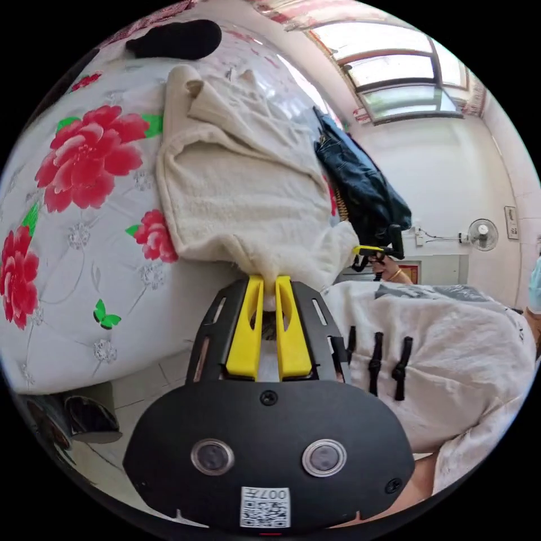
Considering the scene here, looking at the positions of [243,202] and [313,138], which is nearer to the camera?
[243,202]

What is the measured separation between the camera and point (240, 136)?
0.252m

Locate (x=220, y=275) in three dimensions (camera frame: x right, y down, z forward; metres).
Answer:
(-0.080, 0.001, 0.239)

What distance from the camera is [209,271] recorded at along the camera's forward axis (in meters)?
0.228

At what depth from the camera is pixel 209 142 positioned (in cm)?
20.9

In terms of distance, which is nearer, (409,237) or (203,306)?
(203,306)

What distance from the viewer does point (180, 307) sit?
7.54 inches

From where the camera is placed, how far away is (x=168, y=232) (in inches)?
7.38

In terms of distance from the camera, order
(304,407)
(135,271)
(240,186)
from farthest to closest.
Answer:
(240,186)
(135,271)
(304,407)

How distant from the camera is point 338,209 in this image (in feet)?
2.280

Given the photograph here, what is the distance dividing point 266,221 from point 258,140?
208mm

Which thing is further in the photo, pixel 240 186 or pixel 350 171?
pixel 350 171

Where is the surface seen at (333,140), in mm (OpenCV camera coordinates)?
(310, -671, 583)

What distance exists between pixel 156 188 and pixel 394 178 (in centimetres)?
251.7

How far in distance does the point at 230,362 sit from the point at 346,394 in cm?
5.0

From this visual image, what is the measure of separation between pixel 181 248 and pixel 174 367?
163 mm

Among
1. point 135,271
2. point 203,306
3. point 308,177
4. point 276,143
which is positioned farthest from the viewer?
point 308,177

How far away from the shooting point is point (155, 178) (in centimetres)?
16.5

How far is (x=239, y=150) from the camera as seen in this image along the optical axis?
10.29 inches

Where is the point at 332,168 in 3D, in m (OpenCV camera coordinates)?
(0.284, -0.499, 0.614)

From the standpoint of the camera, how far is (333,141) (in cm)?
58.4

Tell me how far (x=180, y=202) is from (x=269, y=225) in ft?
0.607

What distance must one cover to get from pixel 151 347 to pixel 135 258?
115mm
